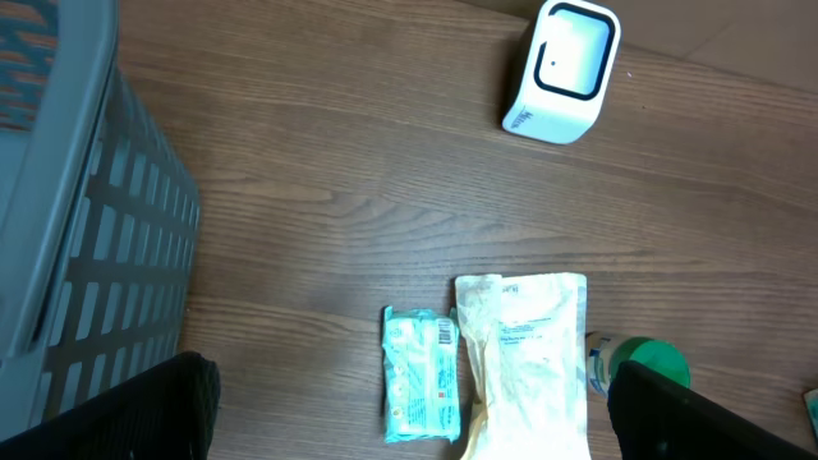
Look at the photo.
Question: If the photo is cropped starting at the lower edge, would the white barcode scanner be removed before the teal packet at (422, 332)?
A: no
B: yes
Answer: A

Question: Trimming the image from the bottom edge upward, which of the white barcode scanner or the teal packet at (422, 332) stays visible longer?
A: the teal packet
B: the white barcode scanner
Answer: B

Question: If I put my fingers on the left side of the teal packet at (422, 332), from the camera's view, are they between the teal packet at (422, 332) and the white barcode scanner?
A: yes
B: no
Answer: B

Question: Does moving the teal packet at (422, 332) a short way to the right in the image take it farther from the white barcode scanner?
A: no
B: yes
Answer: A

